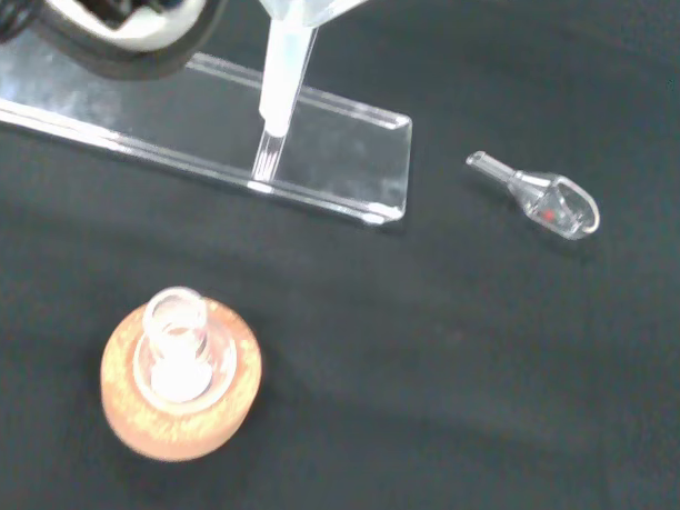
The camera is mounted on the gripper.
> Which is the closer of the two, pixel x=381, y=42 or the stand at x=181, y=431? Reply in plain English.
The stand at x=181, y=431 is nearer.
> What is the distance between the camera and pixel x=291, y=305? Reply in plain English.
Estimated at 16.4 inches.
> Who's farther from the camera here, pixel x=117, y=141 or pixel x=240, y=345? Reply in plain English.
pixel x=117, y=141
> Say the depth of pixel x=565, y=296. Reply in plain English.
19.0 inches or so.
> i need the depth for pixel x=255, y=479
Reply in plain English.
Somewhere near 14.1 inches.
